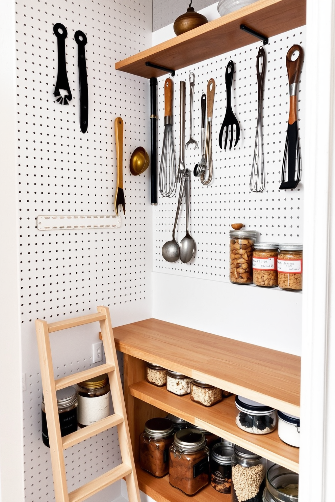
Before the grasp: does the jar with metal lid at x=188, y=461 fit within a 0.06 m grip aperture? no
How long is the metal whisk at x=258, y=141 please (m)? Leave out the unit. 0.3
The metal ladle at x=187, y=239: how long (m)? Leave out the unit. 0.2
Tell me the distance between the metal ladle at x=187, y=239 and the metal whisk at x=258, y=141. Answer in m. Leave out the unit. 0.3
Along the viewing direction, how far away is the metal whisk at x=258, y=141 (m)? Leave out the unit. 1.2
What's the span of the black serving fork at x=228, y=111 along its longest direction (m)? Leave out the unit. 0.2
